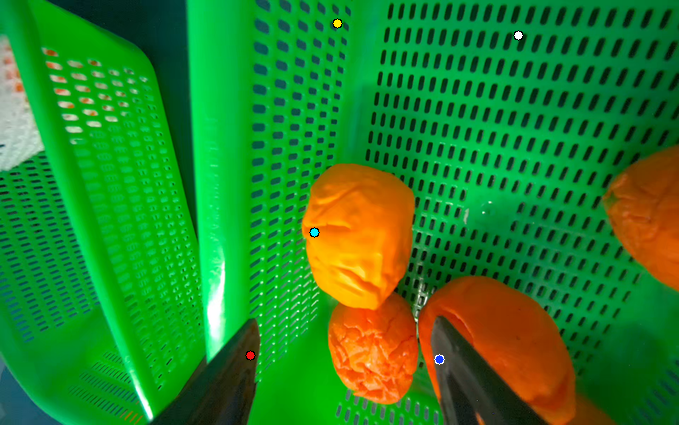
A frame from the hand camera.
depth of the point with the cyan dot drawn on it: 0.12 meters
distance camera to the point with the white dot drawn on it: 0.13 meters
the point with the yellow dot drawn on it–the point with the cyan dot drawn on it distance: 0.11 meters
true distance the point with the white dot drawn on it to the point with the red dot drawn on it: 0.19 meters
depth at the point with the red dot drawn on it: 0.09 meters
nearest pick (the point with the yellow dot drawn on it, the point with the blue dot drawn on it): The point with the blue dot drawn on it
